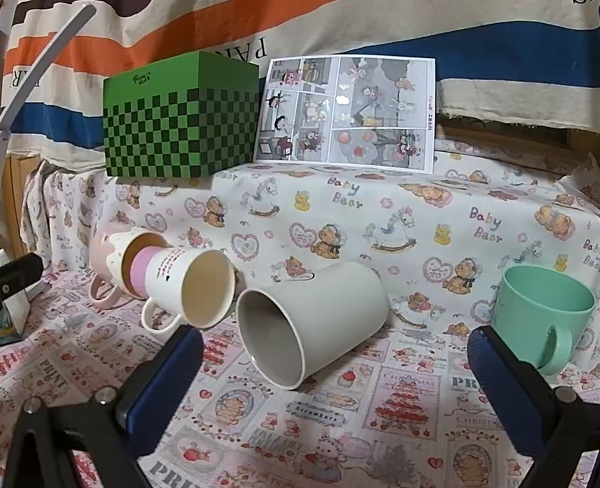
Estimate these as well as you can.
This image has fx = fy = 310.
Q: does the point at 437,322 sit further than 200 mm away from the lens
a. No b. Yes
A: b
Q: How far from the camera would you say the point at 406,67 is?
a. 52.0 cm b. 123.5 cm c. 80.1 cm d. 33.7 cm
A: d
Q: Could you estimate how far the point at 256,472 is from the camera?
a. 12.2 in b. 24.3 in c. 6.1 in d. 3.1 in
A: c
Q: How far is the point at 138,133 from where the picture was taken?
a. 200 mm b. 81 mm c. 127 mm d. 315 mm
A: d
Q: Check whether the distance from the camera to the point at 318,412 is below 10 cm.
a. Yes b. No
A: b
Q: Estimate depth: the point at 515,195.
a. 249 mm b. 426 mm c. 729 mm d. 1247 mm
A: a
